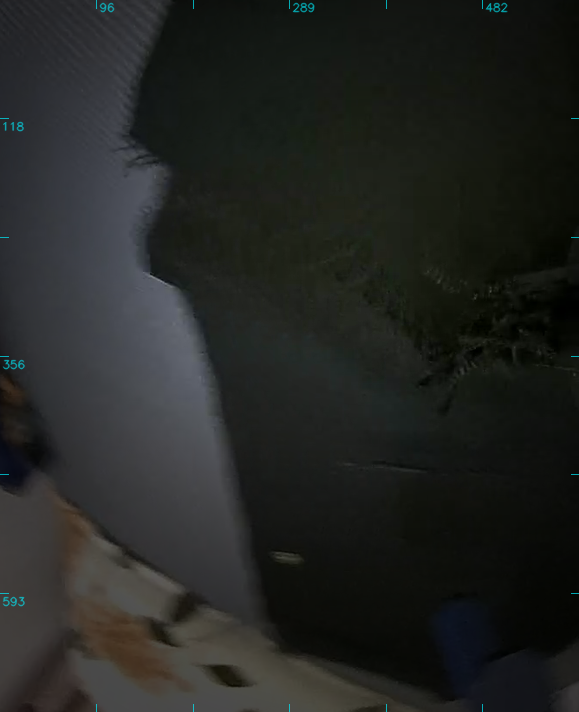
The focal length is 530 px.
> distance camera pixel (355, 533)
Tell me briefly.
Somewhere near 25.6 cm.
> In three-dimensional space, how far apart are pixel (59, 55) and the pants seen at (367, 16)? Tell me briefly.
roughly 16.8 cm
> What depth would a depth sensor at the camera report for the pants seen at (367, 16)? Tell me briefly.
11.1 cm, roughly.
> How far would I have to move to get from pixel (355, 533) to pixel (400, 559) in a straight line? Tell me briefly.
My estimate is 2.6 cm.
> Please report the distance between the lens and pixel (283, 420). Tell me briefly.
Estimated at 24.0 cm.
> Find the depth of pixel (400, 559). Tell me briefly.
That's 24.8 cm.
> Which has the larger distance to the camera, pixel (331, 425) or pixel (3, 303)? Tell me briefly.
That's pixel (3, 303).
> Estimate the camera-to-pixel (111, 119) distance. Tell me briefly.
I'd estimate 20.9 cm.
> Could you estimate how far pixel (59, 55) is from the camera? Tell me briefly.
It's about 20.4 cm away.
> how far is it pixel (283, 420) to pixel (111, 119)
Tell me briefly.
About 15.4 cm, straight-line.
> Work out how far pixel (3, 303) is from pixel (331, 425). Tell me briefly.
roughly 31.4 cm
